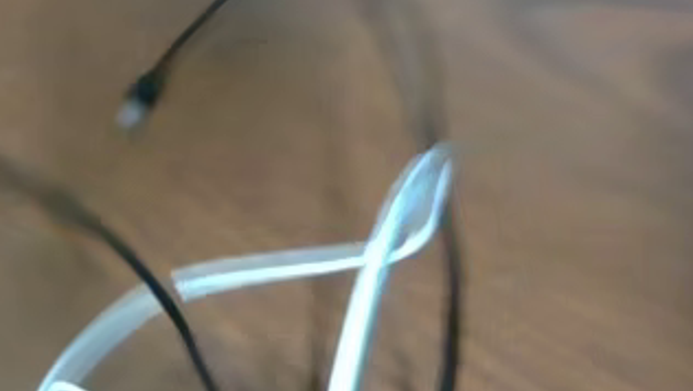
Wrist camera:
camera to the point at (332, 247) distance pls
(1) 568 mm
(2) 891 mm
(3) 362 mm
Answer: (3) 362 mm
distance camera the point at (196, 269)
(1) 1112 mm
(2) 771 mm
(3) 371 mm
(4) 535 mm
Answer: (3) 371 mm
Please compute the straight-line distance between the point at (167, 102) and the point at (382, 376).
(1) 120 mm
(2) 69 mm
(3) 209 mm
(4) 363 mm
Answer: (3) 209 mm
